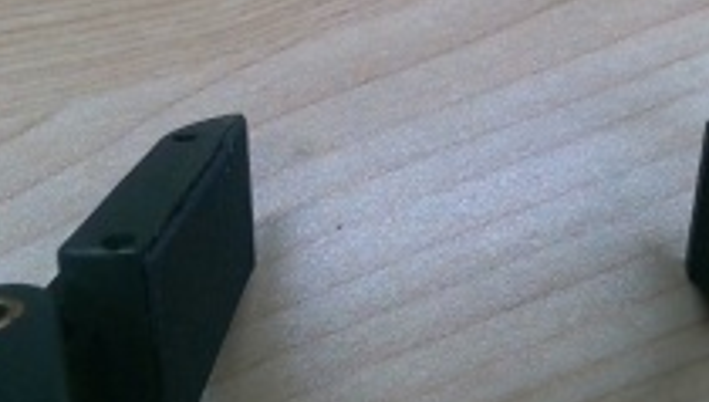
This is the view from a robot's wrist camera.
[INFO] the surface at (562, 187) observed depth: 11 centimeters.
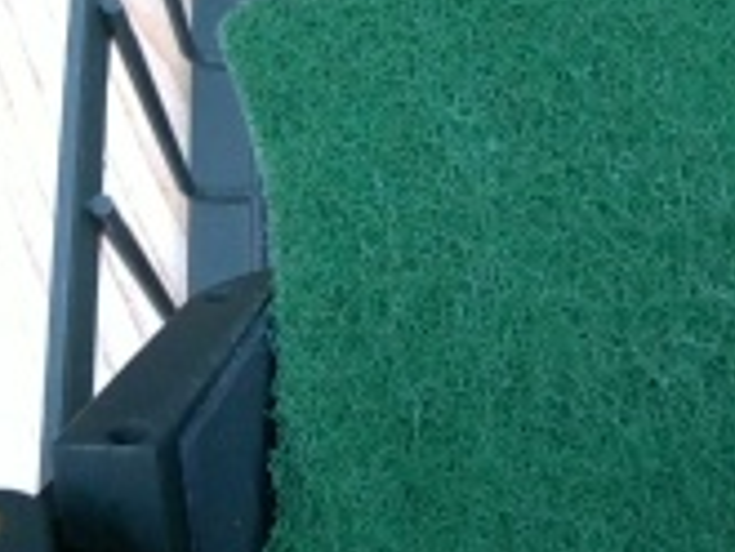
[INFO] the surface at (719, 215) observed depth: 7 centimeters.
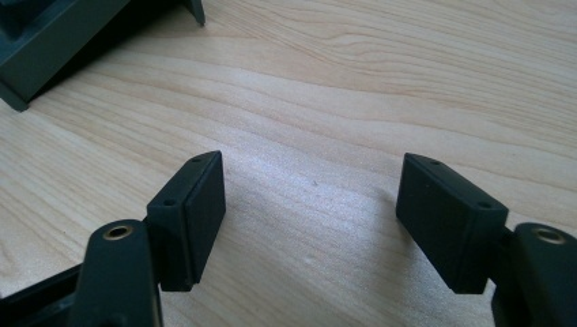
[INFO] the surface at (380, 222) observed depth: 11 centimeters.
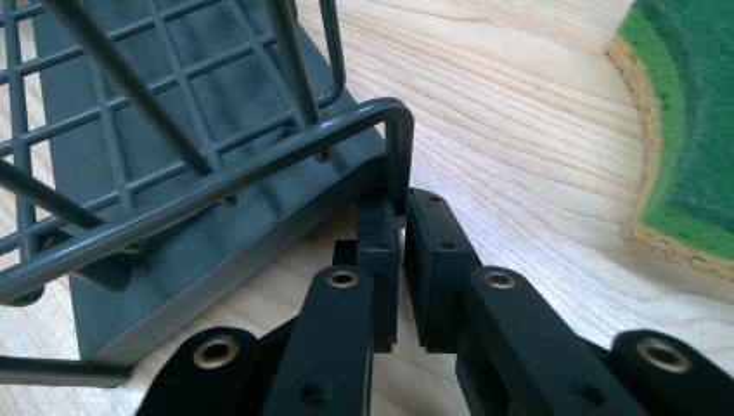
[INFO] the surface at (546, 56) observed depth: 15 centimeters.
